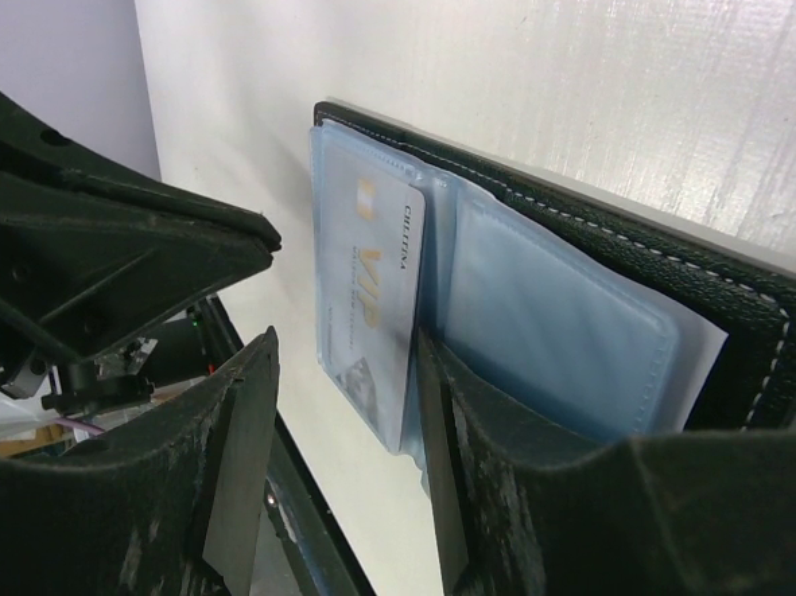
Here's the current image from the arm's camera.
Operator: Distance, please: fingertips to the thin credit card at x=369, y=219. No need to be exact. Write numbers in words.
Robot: four centimetres
